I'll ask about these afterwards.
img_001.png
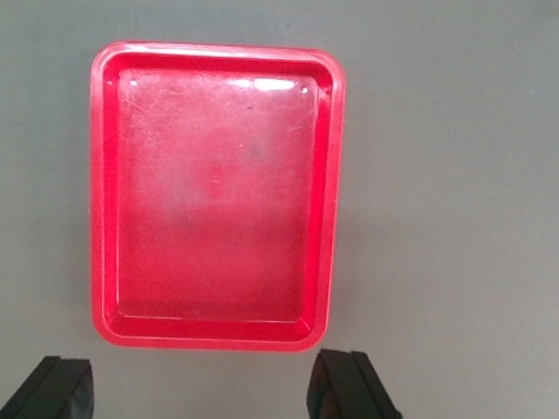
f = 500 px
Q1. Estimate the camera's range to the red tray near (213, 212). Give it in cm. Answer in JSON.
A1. {"result_cm": 56.3}

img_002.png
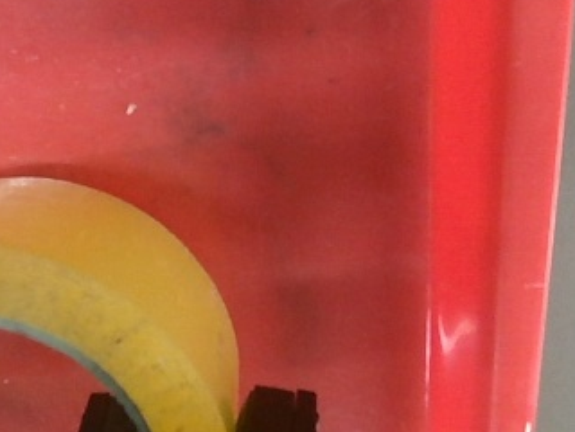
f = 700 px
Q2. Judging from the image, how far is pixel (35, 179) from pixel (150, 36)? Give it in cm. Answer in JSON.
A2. {"result_cm": 4.6}

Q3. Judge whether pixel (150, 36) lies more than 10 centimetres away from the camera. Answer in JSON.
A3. {"result": true}

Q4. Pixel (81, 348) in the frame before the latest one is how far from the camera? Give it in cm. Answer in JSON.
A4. {"result_cm": 57.8}

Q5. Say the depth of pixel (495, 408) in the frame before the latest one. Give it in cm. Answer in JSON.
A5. {"result_cm": 64.0}

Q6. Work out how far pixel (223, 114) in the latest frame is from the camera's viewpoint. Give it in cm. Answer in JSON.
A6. {"result_cm": 18.7}

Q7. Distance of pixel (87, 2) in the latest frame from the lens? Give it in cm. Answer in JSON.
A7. {"result_cm": 17.0}

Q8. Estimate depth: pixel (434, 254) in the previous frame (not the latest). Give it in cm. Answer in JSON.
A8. {"result_cm": 59.7}

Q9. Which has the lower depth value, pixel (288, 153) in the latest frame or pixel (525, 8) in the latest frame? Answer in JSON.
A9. {"result": "pixel (525, 8) in the latest frame"}

